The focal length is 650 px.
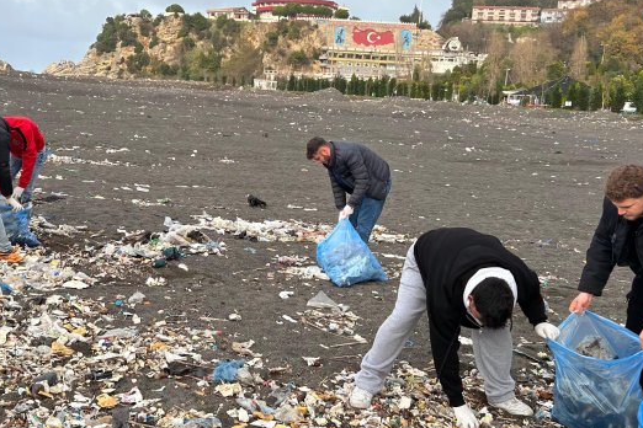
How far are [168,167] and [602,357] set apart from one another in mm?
10889

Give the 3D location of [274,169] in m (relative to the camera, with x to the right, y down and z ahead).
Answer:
(-1.12, -1.04, 14.96)

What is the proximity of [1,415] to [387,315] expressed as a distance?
3270mm

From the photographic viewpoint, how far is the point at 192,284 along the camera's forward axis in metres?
6.06

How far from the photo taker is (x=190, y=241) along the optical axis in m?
7.21

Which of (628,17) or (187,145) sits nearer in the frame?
(187,145)

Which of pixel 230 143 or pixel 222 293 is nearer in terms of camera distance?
pixel 222 293

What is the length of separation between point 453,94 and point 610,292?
55.4 meters

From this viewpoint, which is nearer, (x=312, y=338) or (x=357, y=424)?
(x=357, y=424)

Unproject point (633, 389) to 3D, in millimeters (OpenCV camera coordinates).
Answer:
(1676, 950, 3647)

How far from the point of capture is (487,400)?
4.24 m

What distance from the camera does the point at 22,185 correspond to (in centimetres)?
654

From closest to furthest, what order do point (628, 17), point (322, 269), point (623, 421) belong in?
point (623, 421), point (322, 269), point (628, 17)

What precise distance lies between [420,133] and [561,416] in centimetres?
2290

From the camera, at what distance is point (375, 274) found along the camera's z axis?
6.62 metres

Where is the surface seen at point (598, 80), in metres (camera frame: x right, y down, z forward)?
(24.77, -12.04, 60.97)

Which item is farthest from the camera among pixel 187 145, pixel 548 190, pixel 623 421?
pixel 187 145

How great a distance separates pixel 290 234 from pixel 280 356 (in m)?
3.73

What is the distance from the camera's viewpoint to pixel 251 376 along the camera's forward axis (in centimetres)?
428

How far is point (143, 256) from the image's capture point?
6562 mm

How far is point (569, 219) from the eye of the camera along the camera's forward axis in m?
11.4

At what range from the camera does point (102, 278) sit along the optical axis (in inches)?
232

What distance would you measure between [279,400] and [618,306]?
4.18 m
